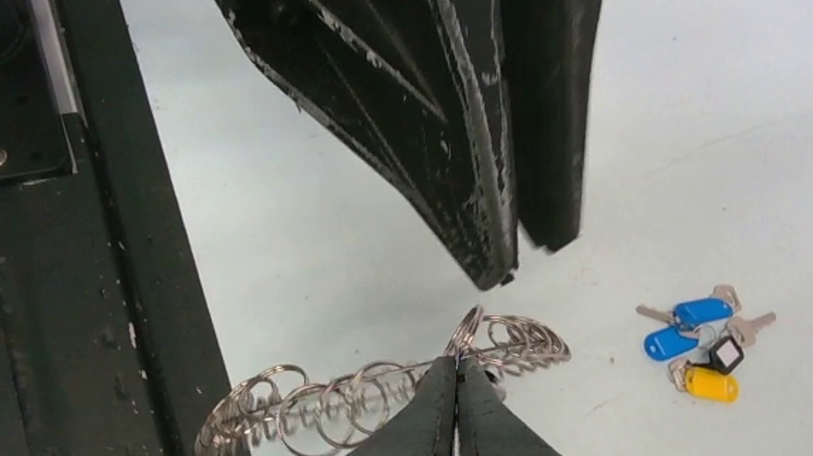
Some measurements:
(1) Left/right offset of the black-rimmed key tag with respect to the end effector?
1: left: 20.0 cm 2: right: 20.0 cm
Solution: 2
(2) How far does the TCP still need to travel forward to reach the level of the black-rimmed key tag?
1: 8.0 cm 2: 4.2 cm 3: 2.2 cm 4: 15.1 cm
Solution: 4
